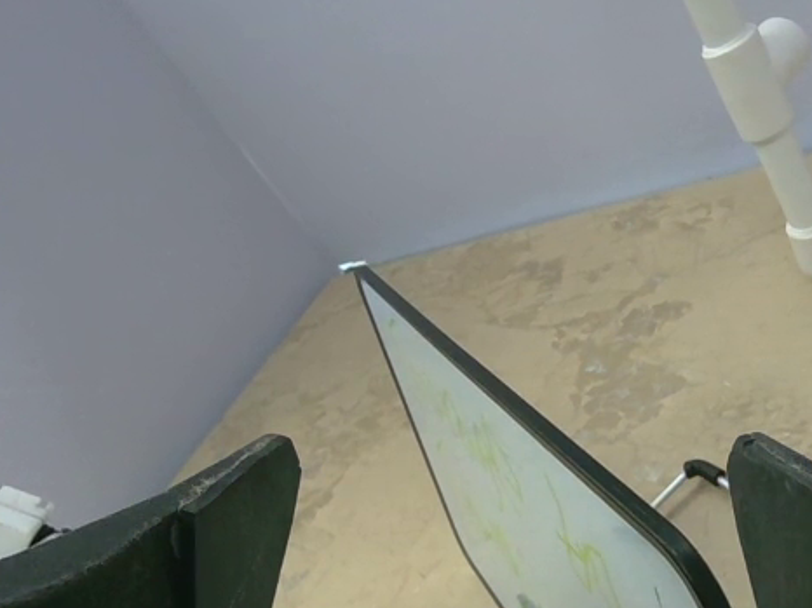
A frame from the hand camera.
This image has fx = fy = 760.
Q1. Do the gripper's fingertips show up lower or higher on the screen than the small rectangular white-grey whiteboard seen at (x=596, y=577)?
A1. Higher.

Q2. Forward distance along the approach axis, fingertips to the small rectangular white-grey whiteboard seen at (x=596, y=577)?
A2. 3.0 centimeters.

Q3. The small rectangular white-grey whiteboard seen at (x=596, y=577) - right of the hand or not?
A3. Yes.

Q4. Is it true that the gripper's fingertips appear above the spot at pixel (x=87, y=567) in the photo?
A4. Yes.

